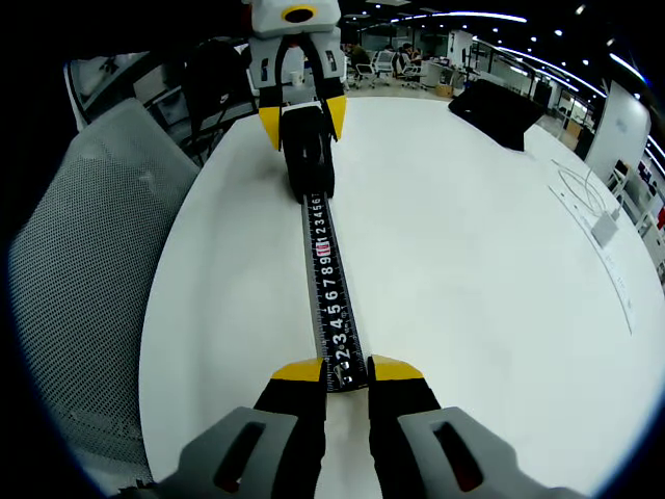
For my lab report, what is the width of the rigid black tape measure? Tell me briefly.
The estimated width of the rigid black tape measure is 25 mm.

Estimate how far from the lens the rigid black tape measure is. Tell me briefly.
The z-distance from the camera to the rigid black tape measure is 141 mm.

